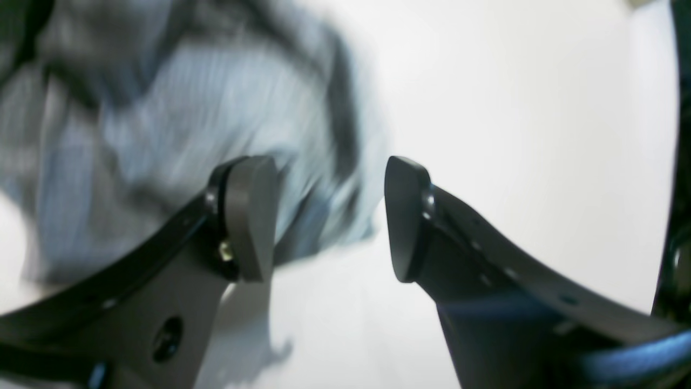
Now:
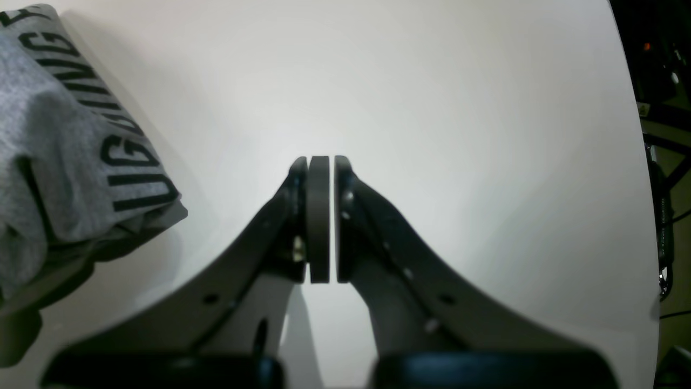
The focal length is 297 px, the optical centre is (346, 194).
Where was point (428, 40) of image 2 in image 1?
[548, 171]
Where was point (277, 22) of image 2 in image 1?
[457, 116]
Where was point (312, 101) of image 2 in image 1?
[460, 189]
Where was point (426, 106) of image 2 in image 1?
[530, 225]
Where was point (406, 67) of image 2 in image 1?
[528, 188]
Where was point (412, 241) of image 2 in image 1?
on the gripper
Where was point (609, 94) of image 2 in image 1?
[648, 264]
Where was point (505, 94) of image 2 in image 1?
[583, 236]
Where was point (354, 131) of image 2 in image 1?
hidden
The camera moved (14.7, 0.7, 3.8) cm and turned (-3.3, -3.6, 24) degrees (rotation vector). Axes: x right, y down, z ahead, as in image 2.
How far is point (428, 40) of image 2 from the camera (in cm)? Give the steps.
Same point in image 1: (548, 171)
Lens distortion: small
Without the rotation = (548, 171) rotated by (3.3, 3.6, -24) degrees = (547, 64)
Parallax in x = 547 - 428 = 119 px
Pixels from centre = 547 - 346 = 201 px
Depth = (focal length * move right - pixels from centre * move ahead) / parallax = (297 * 14.7 - 201 * 3.8) / 119 = (4365.9 - 763.8) / 119 = 3602.1 / 119 = 30.3 cm
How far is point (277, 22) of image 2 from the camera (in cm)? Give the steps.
Same point in image 1: (457, 116)
Lens distortion: small
Without the rotation = (457, 116) rotated by (3.3, 3.6, -24) degrees = (434, 52)
Parallax in x = 434 - 277 = 157 px
Pixels from centre = 434 - 346 = 88 px
Depth = (focal length * move right - pixels from centre * move ahead) / parallax = (297 * 14.7 - 88 * 3.8) / 157 = (4365.9 - 334.4) / 157 = 4031.5 / 157 = 25.7 cm
